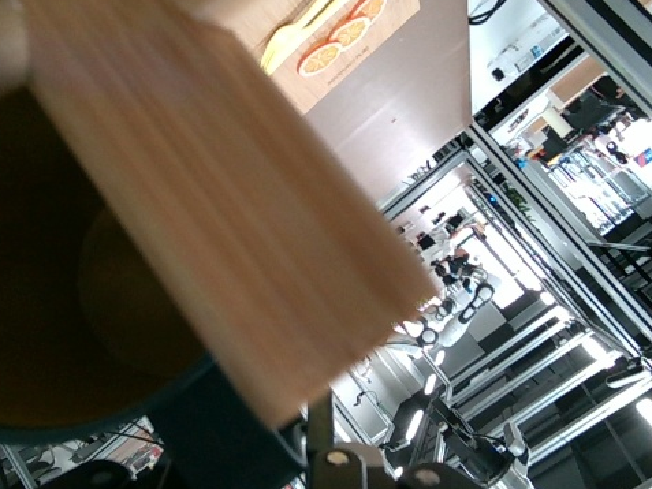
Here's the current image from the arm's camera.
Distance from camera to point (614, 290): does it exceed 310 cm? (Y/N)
N
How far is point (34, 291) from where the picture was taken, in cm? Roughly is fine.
Roughly 14 cm
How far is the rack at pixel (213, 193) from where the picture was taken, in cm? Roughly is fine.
Roughly 7 cm
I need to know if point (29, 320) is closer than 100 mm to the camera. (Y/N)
N
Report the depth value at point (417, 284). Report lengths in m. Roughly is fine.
Roughly 0.07 m
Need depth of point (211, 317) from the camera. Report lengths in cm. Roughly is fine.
Roughly 7 cm
